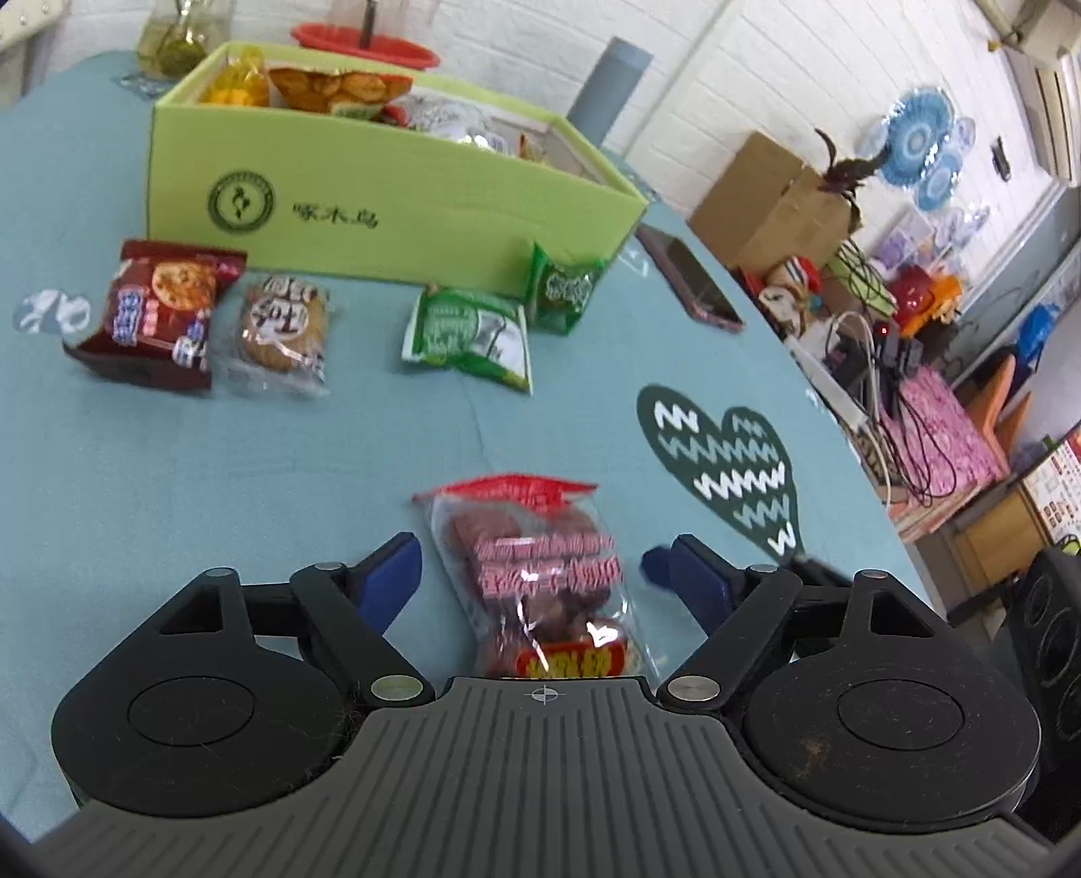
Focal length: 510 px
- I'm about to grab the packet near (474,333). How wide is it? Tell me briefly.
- Best guess: 4.2 cm.
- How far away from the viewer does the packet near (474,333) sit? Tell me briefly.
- Somewhere near 24.3 cm.
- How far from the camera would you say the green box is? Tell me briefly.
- About 21.0 cm.
